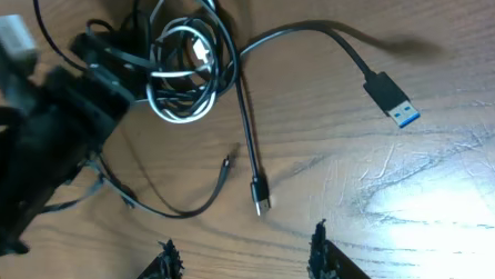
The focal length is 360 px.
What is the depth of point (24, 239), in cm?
69.2
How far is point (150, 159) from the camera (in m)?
0.413
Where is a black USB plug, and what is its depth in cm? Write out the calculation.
Position in the image: (390, 98)
Edge pixels: (369, 72), (410, 122)
Apparent span = √((410 - 369)² + (122 - 72)²) = 65 px
Actual span ≈ 4.3 cm
Depth = focal length · actual span / apparent span = 360 · 4.3 / 65 = 23.8 cm
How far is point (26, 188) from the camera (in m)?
0.252
